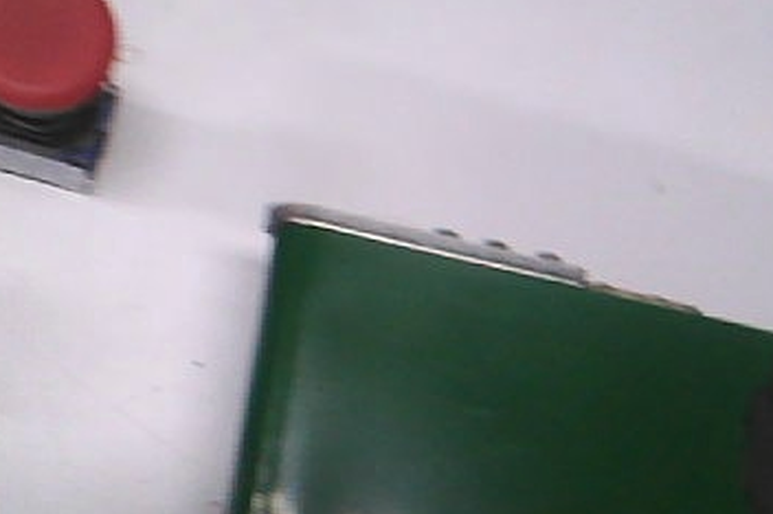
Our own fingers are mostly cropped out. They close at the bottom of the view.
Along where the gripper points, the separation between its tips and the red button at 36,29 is 16 cm.
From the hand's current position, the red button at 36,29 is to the left.
